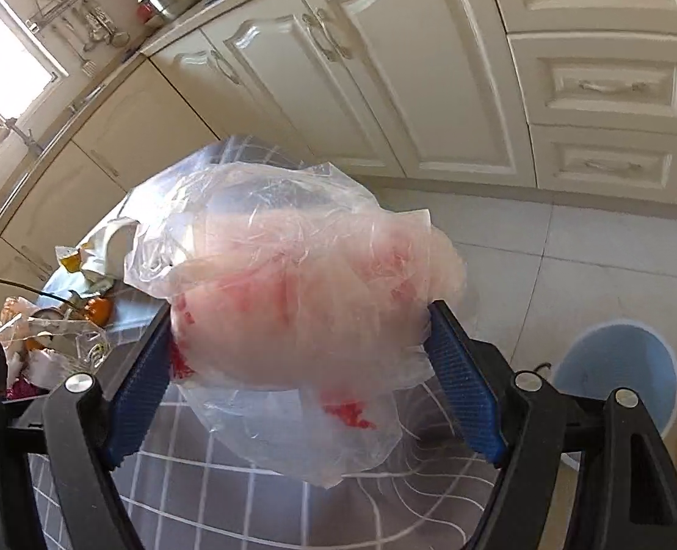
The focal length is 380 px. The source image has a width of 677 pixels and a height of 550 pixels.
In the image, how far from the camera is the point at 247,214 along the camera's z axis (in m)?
0.112

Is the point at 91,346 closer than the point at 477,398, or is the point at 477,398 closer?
the point at 477,398

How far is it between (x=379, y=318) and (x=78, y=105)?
1.861m

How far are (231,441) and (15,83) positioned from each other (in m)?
2.084

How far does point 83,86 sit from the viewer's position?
136.3 cm

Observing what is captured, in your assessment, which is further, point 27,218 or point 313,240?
point 27,218

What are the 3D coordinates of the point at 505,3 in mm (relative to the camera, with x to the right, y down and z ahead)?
(304, -445, 478)

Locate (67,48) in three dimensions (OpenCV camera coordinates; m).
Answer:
(-1.313, -1.046, 1.223)

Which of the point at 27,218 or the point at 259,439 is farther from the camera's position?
the point at 27,218

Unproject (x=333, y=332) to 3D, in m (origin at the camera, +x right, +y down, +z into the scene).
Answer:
(-0.001, 0.016, 0.106)

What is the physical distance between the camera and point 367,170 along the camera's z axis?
46.73 inches

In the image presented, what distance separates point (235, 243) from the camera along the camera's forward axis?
107 mm

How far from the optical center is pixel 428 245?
119 millimetres

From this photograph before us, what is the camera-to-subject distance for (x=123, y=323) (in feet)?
0.995

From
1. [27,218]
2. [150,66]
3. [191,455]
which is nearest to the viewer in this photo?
[191,455]

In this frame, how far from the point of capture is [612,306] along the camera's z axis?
0.718 m

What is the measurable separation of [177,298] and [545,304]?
2.956ft

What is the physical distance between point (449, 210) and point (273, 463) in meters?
1.065

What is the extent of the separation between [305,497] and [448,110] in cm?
84.1

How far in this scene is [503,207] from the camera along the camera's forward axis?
39.24 inches

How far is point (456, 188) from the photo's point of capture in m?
1.064

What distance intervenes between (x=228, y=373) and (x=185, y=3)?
66.93 inches

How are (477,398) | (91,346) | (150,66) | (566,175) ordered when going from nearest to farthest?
1. (477,398)
2. (91,346)
3. (566,175)
4. (150,66)
